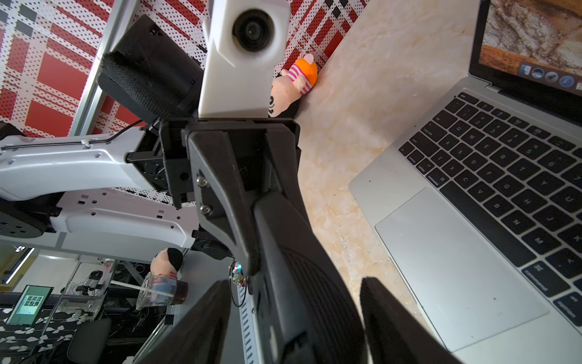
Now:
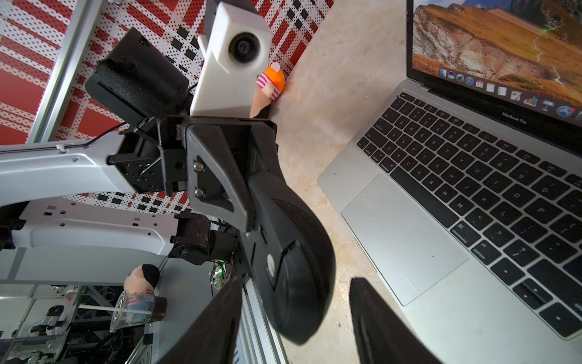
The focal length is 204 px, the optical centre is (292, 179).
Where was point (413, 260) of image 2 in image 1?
[466, 298]
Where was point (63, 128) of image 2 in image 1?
[103, 114]
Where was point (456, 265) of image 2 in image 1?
[529, 317]
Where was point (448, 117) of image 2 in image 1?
[527, 126]
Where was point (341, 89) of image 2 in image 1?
[382, 85]
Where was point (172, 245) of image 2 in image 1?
[193, 239]
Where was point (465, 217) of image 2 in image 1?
[545, 258]
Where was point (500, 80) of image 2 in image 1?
out of view
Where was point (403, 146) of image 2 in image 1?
[460, 158]
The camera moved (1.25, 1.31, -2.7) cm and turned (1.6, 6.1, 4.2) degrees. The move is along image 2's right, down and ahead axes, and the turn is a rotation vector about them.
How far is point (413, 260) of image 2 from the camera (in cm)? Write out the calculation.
Same point in image 1: (466, 298)
Lens distortion: small, but non-square pixels can throw off triangulation
Estimated depth ≈ 23.3 cm
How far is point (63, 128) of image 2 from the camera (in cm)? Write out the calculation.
Same point in image 1: (103, 114)
Lens distortion: small
Corrected for the turn = (103, 114) rotated by (-1.6, -6.1, -4.2) degrees = (55, 129)
Parallax in x = 55 - 63 = -8 px, too small to triangulate
Estimated depth ≈ 48.9 cm
